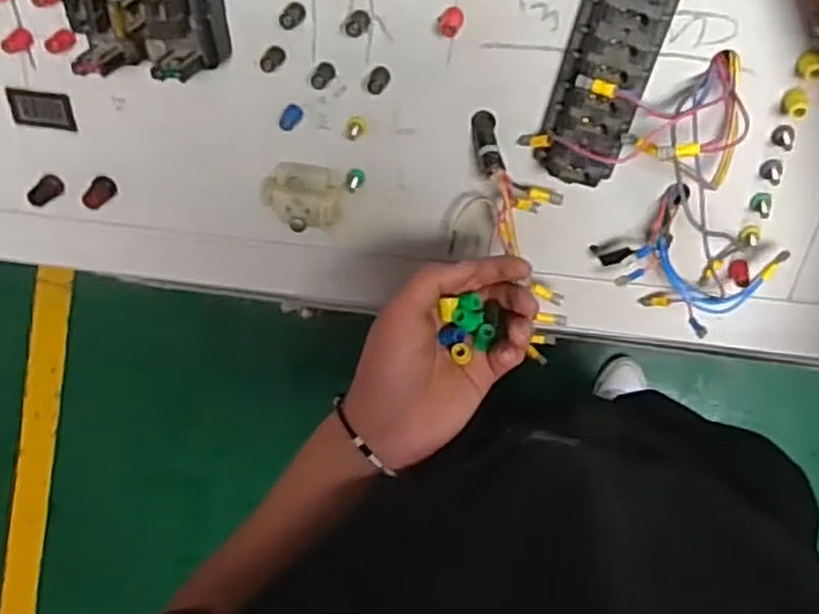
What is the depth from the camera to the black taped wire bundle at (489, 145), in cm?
50.4
